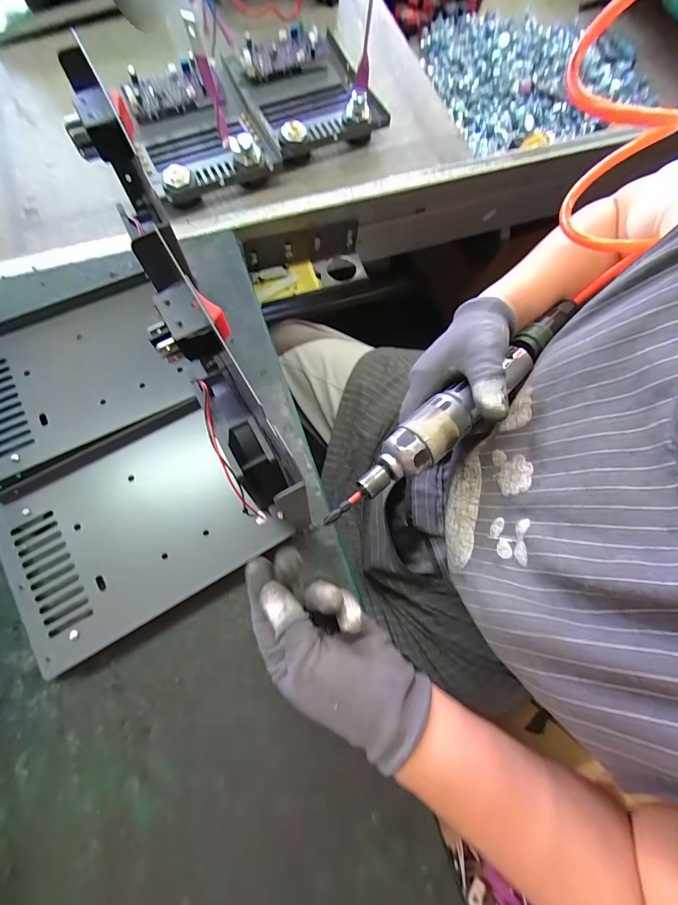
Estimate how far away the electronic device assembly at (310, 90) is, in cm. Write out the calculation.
Edges: (246, 36), (293, 163)
Real span: about 17.3 cm
Span in pixels = sqrt((293 - 246)^2 + (163 - 36)^2) = 135 px
Focal length: about 370 px
Depth = focal length * real span / span in pixels = 370 * 17.3 / 135 = 47.4 cm
